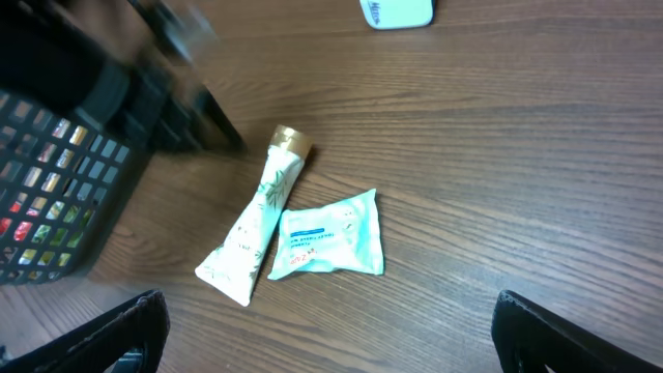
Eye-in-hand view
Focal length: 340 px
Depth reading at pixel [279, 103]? Seen from the camera, pixel [279, 103] lies at a depth of 19.2 in.
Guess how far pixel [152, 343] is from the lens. The range from the camera to pixel [152, 343] is 3.4 in.
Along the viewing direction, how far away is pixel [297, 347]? The image puts pixel [297, 347] at a depth of 13.7 in.
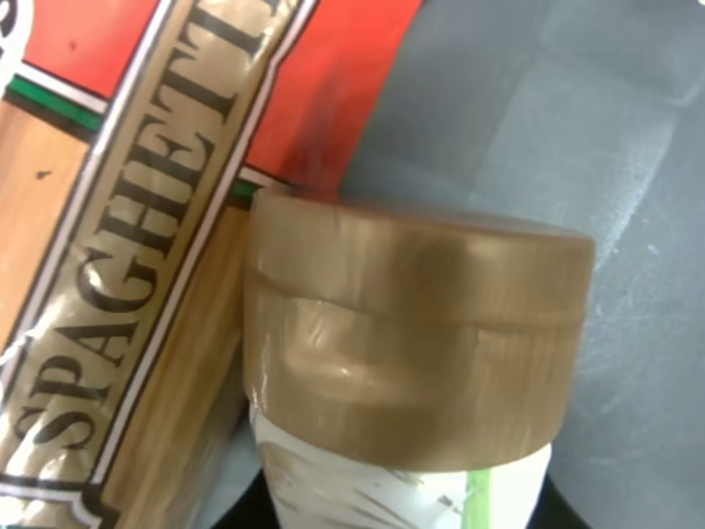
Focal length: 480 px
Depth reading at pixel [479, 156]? Seen from the camera, pixel [479, 156] lies at a depth of 3.9 in.
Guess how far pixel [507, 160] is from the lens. The range from the camera to pixel [507, 160] is 3.8 in.
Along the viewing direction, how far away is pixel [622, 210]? The image puts pixel [622, 210] at a depth of 3.7 in.
